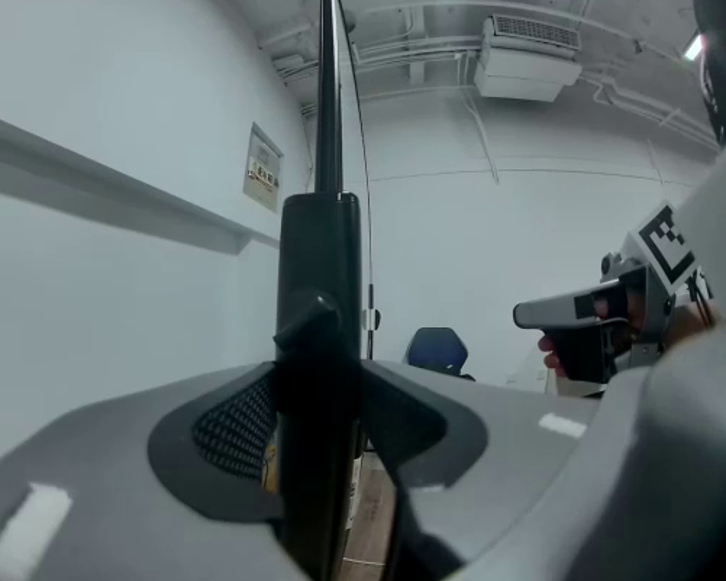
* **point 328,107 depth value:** 0.1 metres
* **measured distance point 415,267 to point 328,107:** 1.9 metres
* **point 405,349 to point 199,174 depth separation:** 1.2 metres
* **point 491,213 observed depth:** 1.8 metres
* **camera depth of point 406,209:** 1.9 metres
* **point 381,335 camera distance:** 1.9 metres
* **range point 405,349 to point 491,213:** 1.4 metres
